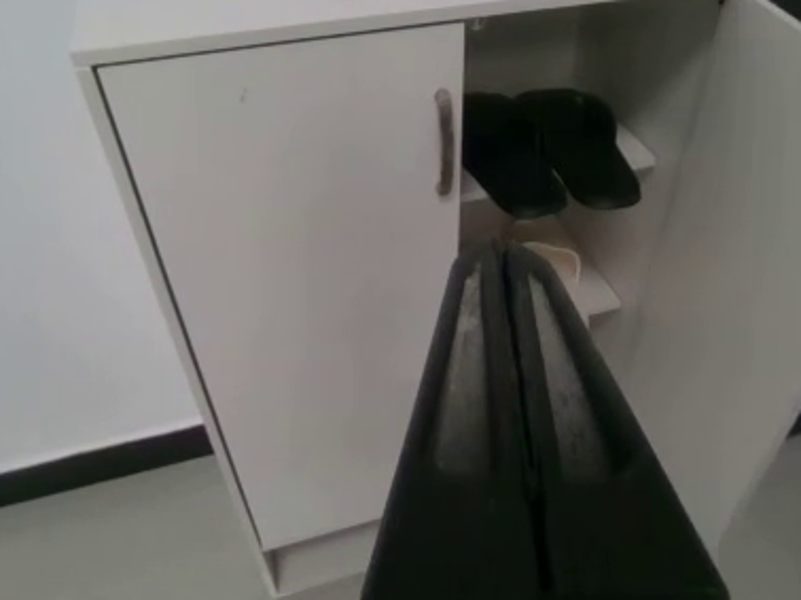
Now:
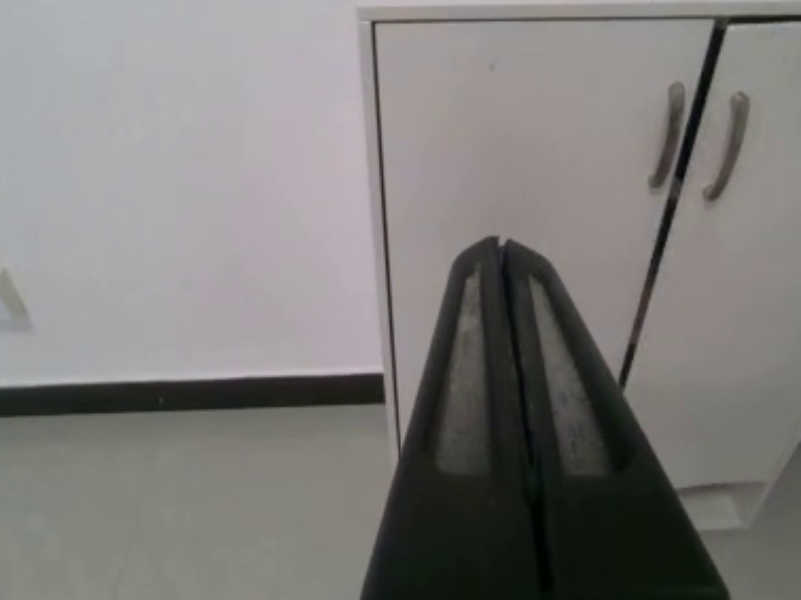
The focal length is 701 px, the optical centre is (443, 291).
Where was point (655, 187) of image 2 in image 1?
[445, 194]
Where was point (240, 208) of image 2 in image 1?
[22, 275]
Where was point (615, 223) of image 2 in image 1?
[413, 237]
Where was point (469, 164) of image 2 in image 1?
[241, 201]
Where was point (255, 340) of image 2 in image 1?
[74, 413]
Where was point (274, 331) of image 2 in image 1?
[94, 400]
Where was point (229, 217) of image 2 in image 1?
[11, 286]
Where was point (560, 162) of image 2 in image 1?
[340, 184]
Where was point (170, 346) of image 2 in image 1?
out of view
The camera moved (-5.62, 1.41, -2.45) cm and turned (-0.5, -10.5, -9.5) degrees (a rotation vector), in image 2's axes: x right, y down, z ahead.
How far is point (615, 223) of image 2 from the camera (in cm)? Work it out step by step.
Match in image 1: (413, 237)
Lens distortion: small
Without the rotation = (413, 237) rotated by (0.5, 10.5, 9.5) degrees = (552, 237)
Disparity in x = 552 - 615 = -63 px
Pixels from centre = 552 - 443 = 109 px
Depth = (focal length * move right - pixels from centre * move ahead) / disparity = (701 * (-5.62) - 109 * (-2.45)) / (-63) = (-3939.62 - (-267.05)) / (-63) = -3672.57 / (-63) = 58.3 cm
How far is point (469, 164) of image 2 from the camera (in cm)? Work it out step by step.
Match in image 1: (241, 201)
Lens distortion: small
Without the rotation = (241, 201) rotated by (0.5, 10.5, 9.5) degrees = (391, 177)
Disparity in x = 391 - 469 = -78 px
Pixels from centre = 391 - 443 = -52 px
Depth = (focal length * move right - pixels from centre * move ahead) / disparity = (701 * (-5.62) - (-52) * (-2.45)) / (-78) = (-3939.62 - 127.4) / (-78) = -4067.02 / (-78) = 52.1 cm
